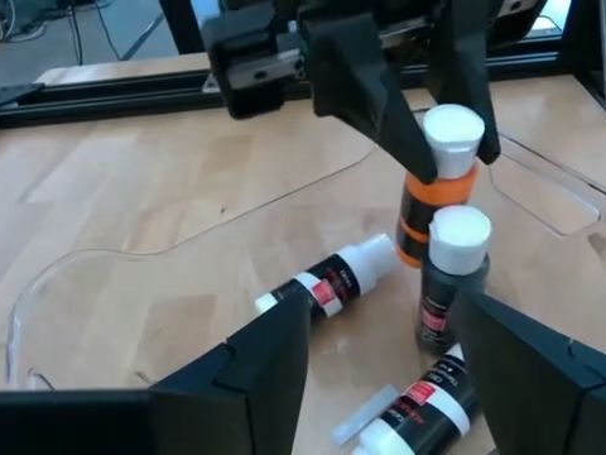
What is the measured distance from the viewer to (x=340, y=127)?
44.1 centimetres

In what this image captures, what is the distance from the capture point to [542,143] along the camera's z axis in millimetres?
367

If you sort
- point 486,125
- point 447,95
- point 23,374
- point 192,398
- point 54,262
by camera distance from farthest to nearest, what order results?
point 54,262 > point 23,374 > point 447,95 > point 486,125 > point 192,398

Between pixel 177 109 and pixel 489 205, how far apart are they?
1.255ft

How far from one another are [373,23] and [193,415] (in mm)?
178

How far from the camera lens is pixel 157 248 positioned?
35.0cm

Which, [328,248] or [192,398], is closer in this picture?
[192,398]

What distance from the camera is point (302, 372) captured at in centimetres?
9.3

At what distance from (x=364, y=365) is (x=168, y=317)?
143mm

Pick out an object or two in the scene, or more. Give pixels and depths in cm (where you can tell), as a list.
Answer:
- dark white-capped bottle [452, 285]
- orange paint bottle [432, 190]: 18.2 cm

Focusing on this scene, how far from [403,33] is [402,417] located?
0.622ft

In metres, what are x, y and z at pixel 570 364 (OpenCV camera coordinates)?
(0.043, 0.022, 0.061)

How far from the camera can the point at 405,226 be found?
0.682 ft

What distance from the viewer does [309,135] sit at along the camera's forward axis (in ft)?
1.436

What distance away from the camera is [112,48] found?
10.693 feet

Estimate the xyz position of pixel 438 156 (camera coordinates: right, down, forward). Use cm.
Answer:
(5.8, -3.1, 17.1)

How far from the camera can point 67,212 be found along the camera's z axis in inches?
15.98

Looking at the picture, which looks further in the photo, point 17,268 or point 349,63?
point 17,268
